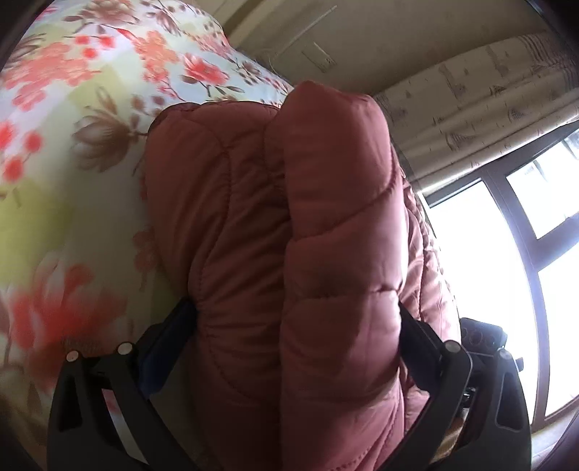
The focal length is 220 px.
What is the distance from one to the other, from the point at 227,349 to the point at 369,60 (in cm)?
133.0

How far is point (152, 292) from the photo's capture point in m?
0.102

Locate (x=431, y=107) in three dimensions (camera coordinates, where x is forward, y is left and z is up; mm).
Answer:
(747, -670, 612)

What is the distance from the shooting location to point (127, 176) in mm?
110

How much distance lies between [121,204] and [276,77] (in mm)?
437

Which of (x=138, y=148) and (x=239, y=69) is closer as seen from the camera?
(x=138, y=148)

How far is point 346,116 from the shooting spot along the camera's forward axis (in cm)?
6.7

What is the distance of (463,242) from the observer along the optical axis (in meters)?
0.999

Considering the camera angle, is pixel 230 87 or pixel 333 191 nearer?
pixel 333 191

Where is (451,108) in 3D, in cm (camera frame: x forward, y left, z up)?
(67.0, -73.5, 58.4)

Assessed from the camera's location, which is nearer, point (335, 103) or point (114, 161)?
point (335, 103)

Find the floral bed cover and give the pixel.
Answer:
(72, 152)

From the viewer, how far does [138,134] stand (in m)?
0.122

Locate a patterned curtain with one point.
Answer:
(489, 83)

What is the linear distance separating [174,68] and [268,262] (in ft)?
0.802

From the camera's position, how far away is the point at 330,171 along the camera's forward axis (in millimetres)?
70

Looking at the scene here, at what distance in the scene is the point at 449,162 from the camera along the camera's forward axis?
0.625 meters

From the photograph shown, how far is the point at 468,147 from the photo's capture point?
56.6cm

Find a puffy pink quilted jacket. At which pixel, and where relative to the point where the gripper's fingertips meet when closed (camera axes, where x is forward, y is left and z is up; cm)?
[275,203], offset (-4.0, 0.5, 4.9)

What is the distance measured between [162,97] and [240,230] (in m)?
0.168

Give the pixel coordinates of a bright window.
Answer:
(507, 254)
